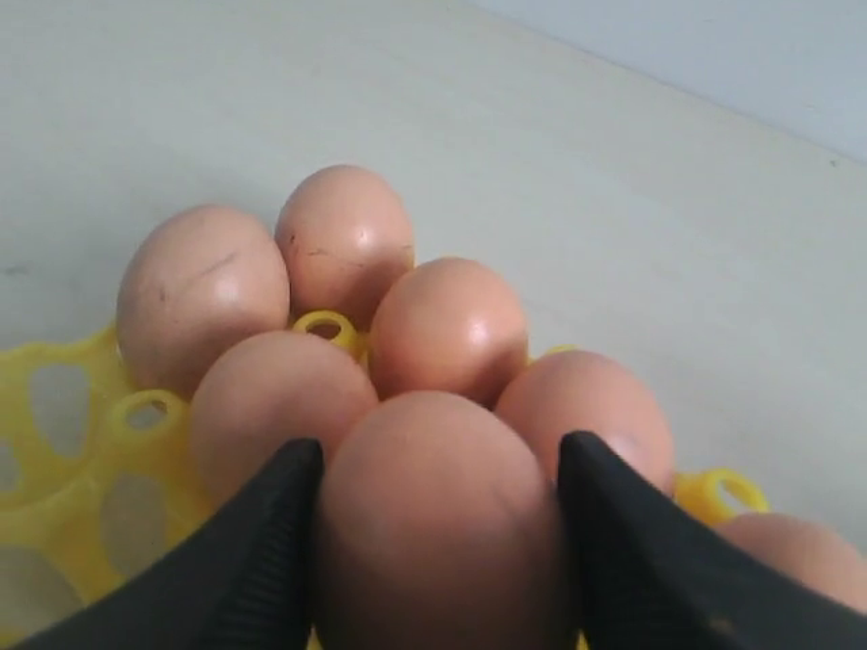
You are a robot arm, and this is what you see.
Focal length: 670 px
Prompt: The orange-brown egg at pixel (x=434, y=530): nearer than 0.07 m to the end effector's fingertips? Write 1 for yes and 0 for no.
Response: 1

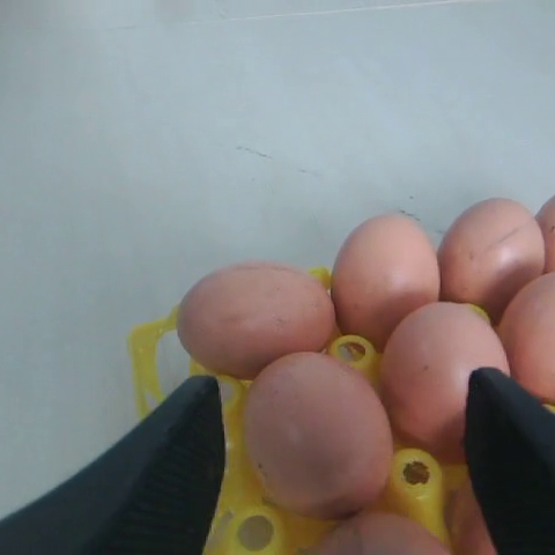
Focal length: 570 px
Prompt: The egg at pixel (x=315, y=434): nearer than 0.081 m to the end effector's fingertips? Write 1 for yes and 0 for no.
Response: 1

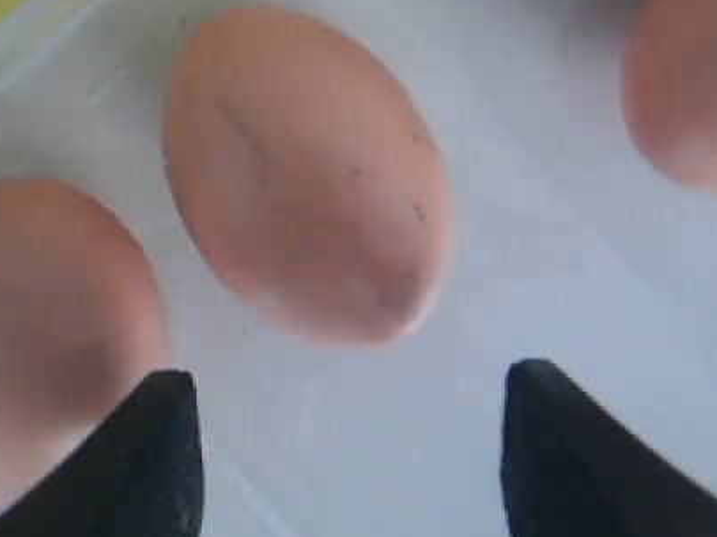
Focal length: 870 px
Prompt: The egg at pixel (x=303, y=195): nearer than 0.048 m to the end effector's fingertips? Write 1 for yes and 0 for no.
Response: 1

